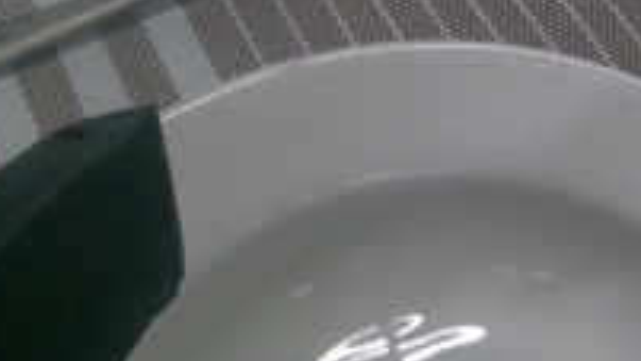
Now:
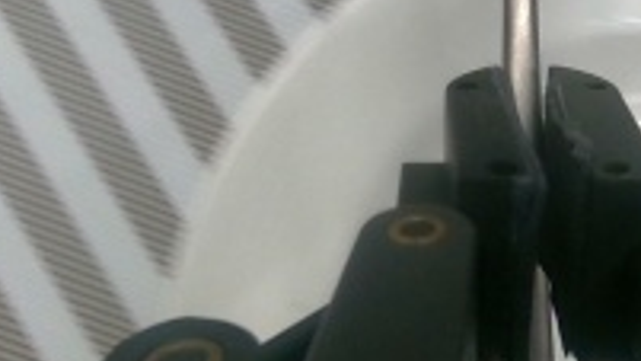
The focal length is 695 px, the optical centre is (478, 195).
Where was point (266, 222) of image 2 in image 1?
hidden
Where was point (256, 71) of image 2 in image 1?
hidden
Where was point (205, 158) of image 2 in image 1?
out of view
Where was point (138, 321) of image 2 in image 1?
out of view
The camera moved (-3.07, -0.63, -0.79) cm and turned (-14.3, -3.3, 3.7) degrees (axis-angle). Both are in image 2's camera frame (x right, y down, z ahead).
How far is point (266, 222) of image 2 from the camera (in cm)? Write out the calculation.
In image 1: hidden, so can't triangulate
Depth ≈ 14.3 cm
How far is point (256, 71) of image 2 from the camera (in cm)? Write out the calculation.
In image 1: hidden, so can't triangulate
Depth ≈ 17.7 cm
